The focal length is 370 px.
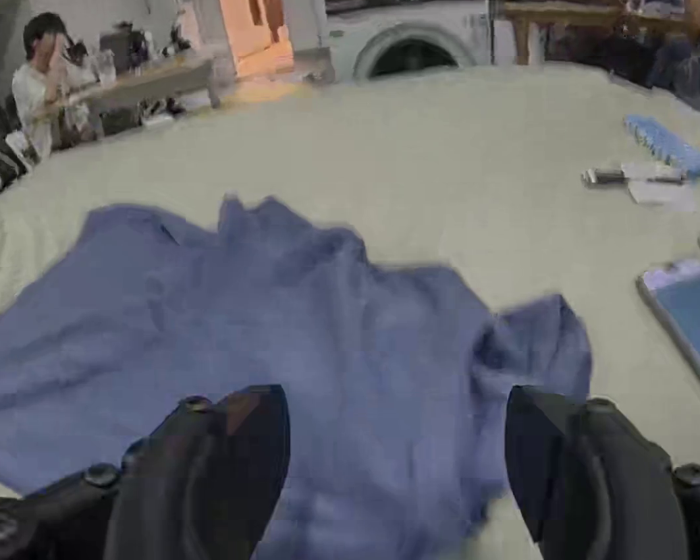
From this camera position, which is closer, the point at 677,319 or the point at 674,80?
the point at 677,319

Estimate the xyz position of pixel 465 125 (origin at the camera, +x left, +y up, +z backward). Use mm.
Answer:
(-184, 247, -545)

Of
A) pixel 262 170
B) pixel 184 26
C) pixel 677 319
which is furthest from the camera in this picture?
pixel 184 26

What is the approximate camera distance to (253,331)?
0.284 meters

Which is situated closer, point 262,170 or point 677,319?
point 677,319

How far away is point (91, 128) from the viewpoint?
1.603 meters

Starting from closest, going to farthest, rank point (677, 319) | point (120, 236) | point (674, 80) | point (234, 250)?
point (677, 319)
point (234, 250)
point (120, 236)
point (674, 80)

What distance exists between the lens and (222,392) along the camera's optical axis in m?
0.248

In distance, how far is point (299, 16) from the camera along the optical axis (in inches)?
193.62

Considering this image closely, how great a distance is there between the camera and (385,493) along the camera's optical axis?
6.85 inches

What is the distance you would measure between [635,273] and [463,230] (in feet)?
0.532

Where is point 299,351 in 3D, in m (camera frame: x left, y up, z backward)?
(0.036, -0.051, -0.262)

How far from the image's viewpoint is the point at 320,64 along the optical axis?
4.733m

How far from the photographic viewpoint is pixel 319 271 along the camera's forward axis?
31.6 centimetres

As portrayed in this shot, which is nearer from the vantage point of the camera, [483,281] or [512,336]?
[512,336]

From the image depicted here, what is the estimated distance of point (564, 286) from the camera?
10.30 inches

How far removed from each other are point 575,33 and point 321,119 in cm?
164.7

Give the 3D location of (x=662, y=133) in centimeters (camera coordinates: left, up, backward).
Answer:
(-47.7, 21.1, -40.5)

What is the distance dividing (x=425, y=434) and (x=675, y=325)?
0.634 ft

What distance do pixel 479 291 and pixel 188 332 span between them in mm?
239

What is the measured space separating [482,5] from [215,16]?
5.777m

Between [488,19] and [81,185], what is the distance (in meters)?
1.333

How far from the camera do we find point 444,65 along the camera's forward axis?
117.4 centimetres
